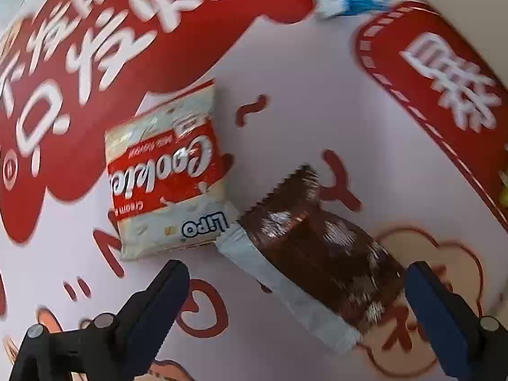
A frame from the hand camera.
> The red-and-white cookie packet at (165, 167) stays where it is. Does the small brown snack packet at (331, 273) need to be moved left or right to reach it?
Left
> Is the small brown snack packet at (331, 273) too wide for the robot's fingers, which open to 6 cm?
No
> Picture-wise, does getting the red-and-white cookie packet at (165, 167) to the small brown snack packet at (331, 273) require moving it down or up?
Down
